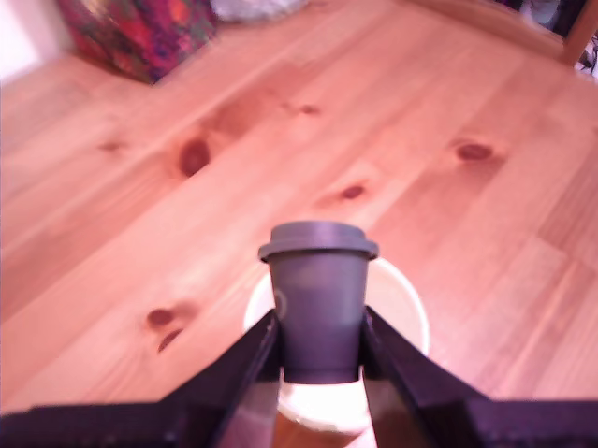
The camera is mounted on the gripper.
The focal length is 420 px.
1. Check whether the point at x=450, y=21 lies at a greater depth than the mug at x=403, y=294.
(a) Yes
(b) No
a
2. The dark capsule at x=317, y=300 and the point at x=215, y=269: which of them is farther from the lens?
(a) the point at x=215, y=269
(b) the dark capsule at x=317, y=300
a
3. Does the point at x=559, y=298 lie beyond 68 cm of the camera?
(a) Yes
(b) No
b
